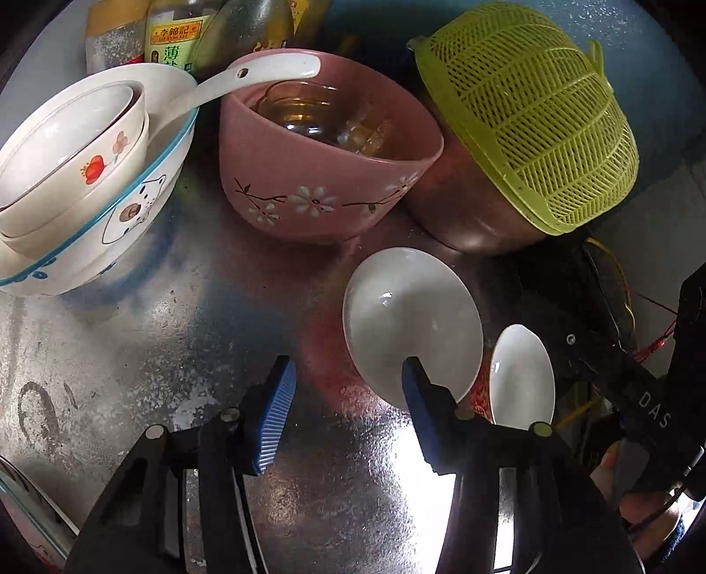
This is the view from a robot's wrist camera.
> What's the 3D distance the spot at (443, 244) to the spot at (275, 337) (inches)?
roughly 7.8 inches
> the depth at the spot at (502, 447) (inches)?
That's 2.5 inches.
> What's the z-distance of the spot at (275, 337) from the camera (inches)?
It's about 6.9 inches away.
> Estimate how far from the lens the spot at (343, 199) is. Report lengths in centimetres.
Maybe 14.1 centimetres.
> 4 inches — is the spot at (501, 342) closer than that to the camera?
No.
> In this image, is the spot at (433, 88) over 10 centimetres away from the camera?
Yes.
